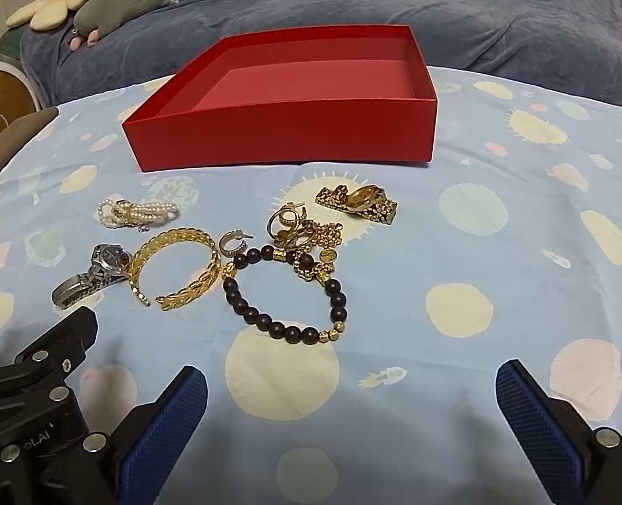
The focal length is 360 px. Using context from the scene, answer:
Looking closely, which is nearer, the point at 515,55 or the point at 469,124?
the point at 469,124

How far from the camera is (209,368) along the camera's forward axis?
0.513 ft

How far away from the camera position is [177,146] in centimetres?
25.4

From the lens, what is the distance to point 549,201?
0.207m

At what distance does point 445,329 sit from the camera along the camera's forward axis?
6.18 inches

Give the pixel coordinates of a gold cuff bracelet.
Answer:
(178, 268)

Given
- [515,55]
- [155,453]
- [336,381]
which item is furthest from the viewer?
[515,55]

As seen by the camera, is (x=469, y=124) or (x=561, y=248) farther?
(x=469, y=124)

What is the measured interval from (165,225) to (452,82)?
0.328m

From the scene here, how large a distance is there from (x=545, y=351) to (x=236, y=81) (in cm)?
41.3

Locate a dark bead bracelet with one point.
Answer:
(285, 294)

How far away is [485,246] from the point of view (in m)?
0.188

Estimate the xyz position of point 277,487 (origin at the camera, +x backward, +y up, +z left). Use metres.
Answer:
(-0.117, -0.092, 0.016)

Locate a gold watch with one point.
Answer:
(357,202)

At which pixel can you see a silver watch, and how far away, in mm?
(89, 275), 198 mm

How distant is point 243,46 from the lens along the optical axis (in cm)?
40.0

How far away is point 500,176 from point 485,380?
159mm

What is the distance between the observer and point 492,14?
660 mm

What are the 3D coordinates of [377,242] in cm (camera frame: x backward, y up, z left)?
(-19.9, 0.6, -3.7)

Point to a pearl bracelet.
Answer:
(138, 211)

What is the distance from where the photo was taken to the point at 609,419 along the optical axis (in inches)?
4.24

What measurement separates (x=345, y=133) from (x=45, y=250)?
0.819 feet
